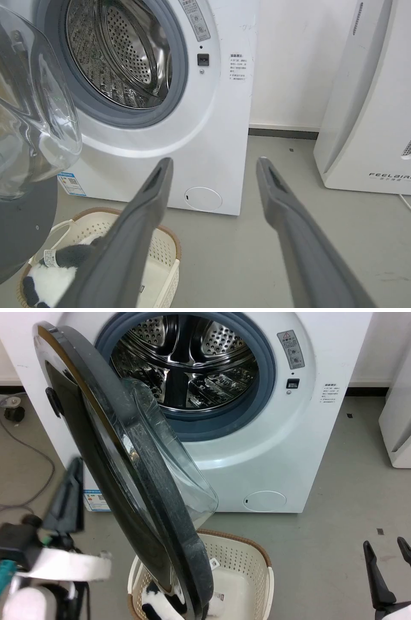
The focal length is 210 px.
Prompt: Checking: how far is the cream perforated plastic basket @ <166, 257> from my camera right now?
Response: 21.4 inches.

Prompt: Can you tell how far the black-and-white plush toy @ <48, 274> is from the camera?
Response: Approximately 15.0 inches.

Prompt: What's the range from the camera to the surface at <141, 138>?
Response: Around 21.7 inches.

